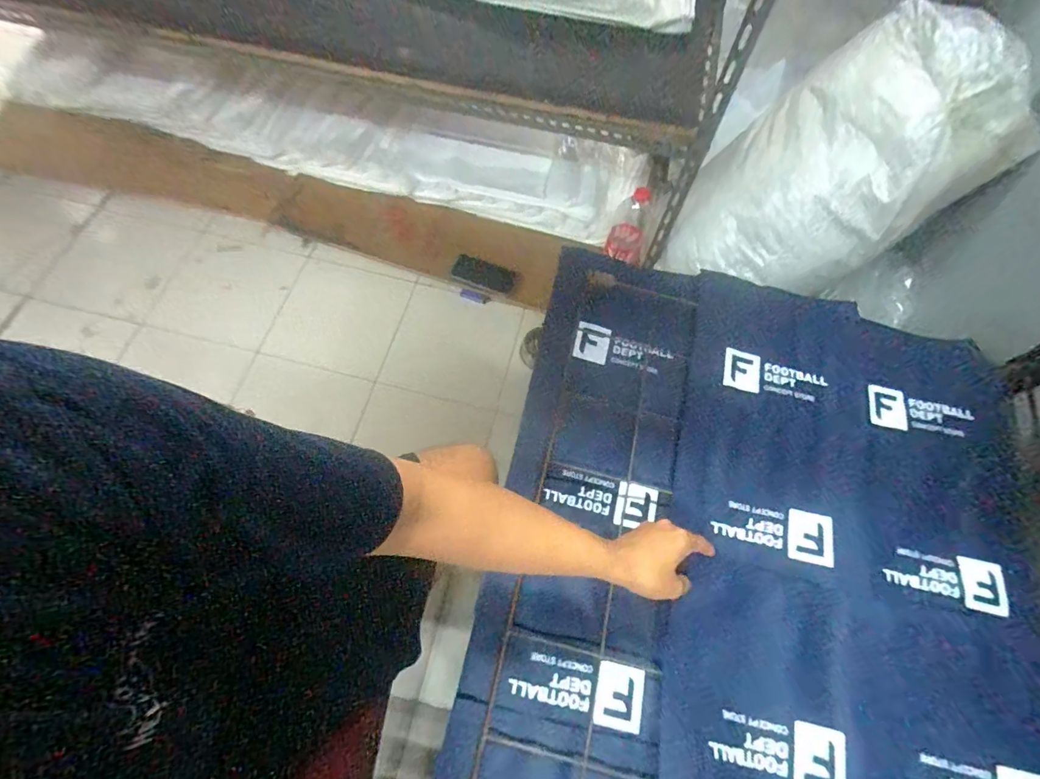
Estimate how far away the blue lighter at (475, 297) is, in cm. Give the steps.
Edges: (459, 291), (490, 301)
Actual size: about 8.5 cm
Size in the image = sqrt((490 - 459)^2 + (301 - 291)^2) = 33 px
Focal length: about 460 px
Depth = focal length * actual size / size in the image = 460 * 8.5 / 33 = 118.5 cm
